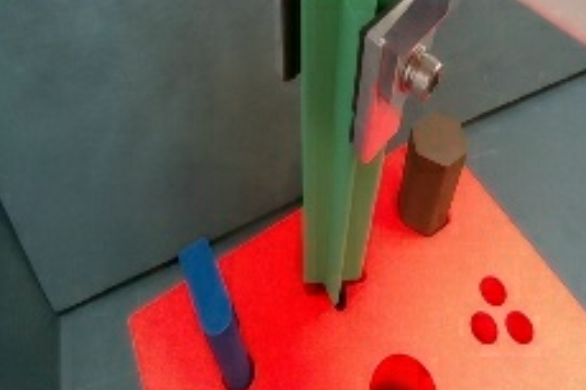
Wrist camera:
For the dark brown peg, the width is 30 millimeters.
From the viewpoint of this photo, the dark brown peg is 222 millimeters away.
